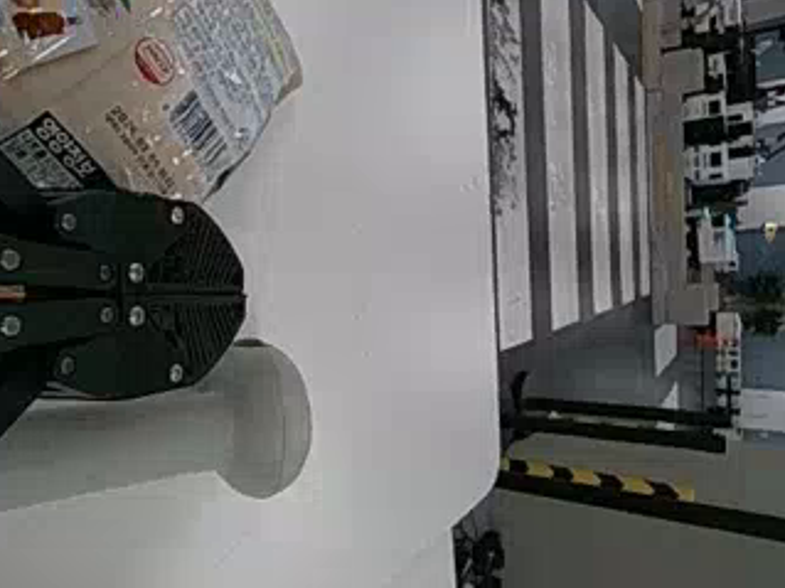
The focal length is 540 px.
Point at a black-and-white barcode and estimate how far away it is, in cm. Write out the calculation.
Pixel: (193, 124)
Endpoints: (180, 104), (221, 168)
Apparent span = √((221 − 180)² + (168 − 104)²) = 76 px
Physical span ≈ 2.9 cm
Depth = focal length × physical span / apparent span = 540 × 2.9 / 76 = 20.6 cm
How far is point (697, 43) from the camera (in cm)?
605.2
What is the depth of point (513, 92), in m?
2.621
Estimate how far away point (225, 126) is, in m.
0.219
